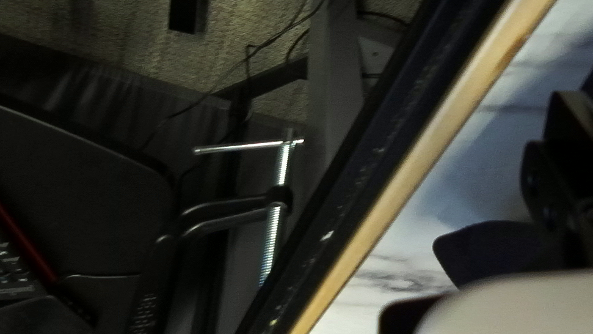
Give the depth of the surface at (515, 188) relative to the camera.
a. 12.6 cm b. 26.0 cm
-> b
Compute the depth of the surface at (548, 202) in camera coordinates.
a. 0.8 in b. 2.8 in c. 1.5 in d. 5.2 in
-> d
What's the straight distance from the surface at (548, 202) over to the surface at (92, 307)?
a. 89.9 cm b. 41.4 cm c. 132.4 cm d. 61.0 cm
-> d
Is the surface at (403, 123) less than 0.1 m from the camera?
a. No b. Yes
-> a
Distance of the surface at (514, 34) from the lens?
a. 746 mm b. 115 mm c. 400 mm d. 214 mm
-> d
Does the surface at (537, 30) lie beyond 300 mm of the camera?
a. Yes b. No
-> b
